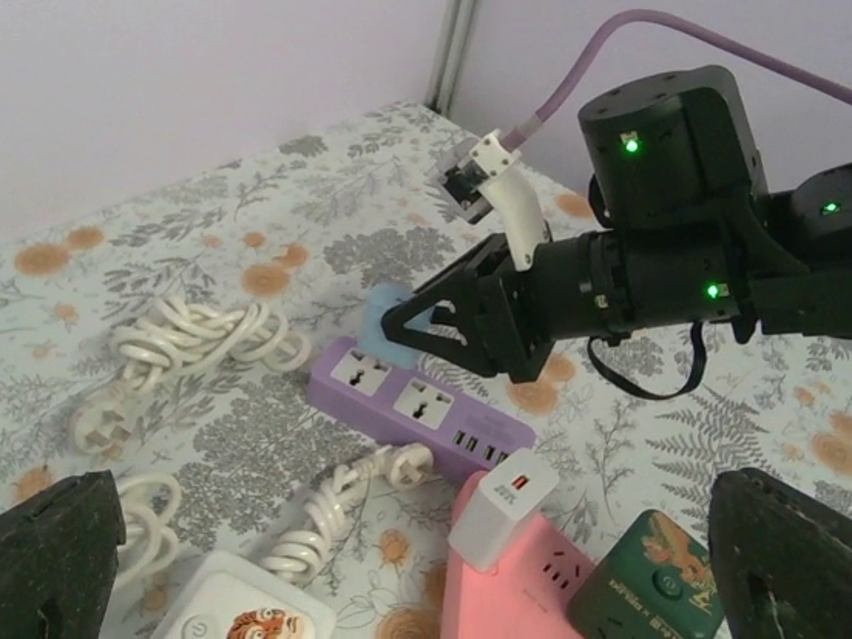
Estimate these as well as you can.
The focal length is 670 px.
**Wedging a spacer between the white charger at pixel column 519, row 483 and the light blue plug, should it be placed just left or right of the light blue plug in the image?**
right

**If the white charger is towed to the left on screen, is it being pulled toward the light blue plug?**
yes

